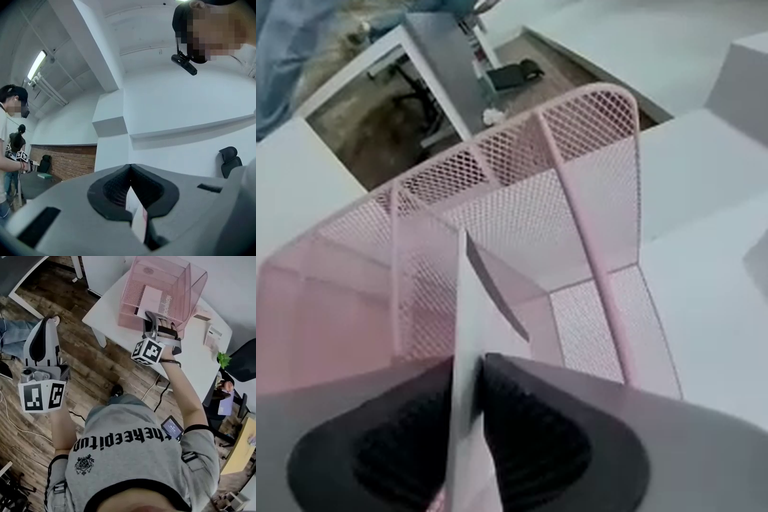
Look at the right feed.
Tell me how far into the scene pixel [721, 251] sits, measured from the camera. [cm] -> 59.6
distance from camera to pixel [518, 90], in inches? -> 84.7
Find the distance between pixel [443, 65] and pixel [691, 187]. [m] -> 0.952
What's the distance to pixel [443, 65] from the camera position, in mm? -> 933
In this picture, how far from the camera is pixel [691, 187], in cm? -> 59.5
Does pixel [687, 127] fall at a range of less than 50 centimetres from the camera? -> Nope
